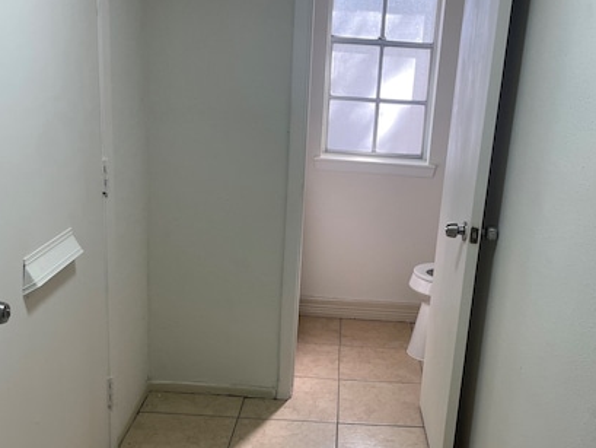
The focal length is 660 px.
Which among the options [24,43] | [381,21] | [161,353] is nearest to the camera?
[24,43]

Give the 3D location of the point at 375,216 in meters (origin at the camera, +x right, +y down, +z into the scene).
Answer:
(0.41, -0.04, 3.49)

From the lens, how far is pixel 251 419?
8.28 feet

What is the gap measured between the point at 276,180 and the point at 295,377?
3.01 feet

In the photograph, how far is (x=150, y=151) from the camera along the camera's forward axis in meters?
2.49

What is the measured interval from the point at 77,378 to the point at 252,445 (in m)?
0.74

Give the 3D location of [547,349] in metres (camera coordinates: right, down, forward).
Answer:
(0.55, 0.27, 1.41)

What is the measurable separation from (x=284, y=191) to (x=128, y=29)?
0.75m

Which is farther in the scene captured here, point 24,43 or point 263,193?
point 263,193

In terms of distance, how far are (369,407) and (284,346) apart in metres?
0.43

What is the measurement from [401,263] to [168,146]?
156cm

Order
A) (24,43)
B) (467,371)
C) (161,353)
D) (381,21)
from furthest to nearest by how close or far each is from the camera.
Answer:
1. (381,21)
2. (161,353)
3. (467,371)
4. (24,43)

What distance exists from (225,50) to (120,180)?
24.0 inches

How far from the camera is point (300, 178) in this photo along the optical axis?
2.47m

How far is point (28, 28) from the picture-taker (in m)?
1.49

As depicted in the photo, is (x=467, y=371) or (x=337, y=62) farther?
(x=337, y=62)

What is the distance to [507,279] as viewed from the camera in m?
1.79

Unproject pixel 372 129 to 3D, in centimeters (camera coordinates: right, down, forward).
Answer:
(39, -49, 349)

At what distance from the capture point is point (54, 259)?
5.40ft

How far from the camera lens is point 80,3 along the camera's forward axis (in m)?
1.79

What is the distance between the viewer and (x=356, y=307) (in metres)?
3.64

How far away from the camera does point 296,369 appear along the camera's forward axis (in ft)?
9.68

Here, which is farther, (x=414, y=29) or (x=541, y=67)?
(x=414, y=29)
